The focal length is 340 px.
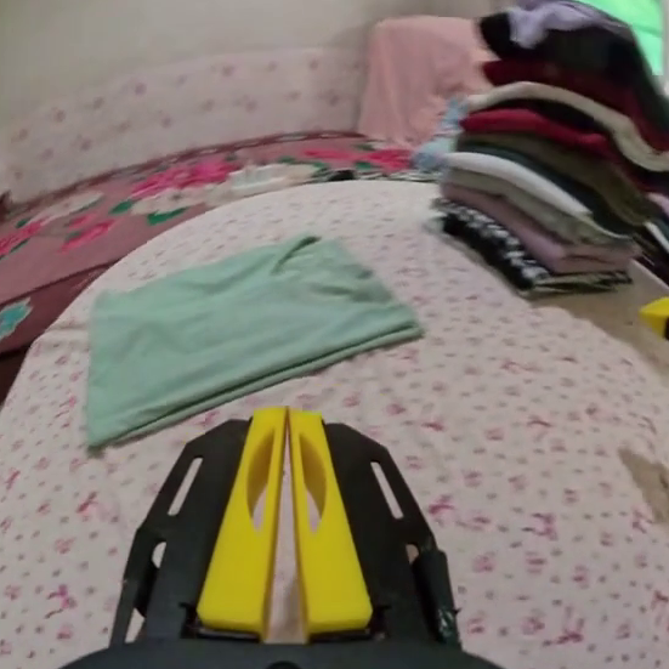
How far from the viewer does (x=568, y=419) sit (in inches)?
10.94

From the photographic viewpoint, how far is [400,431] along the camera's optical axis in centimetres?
26.1

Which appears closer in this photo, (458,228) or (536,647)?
(536,647)

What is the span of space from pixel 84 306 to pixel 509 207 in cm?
61.4

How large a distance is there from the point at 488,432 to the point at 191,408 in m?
0.253

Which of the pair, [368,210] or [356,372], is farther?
[368,210]

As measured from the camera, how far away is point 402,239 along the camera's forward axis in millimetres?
535

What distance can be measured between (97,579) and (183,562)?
19.2 centimetres

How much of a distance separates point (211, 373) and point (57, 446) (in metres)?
0.162

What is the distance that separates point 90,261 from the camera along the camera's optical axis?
2.219 feet

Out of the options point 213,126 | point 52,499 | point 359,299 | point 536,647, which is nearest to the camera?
point 536,647

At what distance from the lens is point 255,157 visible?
4.641 feet

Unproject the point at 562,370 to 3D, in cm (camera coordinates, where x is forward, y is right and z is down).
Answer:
(32.9, 24.8, 2.6)

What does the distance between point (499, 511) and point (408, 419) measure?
0.102 meters

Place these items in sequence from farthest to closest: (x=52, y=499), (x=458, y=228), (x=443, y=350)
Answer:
(x=458, y=228), (x=443, y=350), (x=52, y=499)

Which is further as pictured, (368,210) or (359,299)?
(368,210)

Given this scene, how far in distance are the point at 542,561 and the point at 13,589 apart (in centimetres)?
39.3

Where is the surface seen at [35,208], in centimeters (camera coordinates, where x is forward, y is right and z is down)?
(134.6, -152.0, -78.3)

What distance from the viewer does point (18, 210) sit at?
1.427m

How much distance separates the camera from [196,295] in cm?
40.4

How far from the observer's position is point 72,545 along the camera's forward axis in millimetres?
165

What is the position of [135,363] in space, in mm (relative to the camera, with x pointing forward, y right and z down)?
(310, -201, 22)

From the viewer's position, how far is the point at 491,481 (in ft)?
0.751
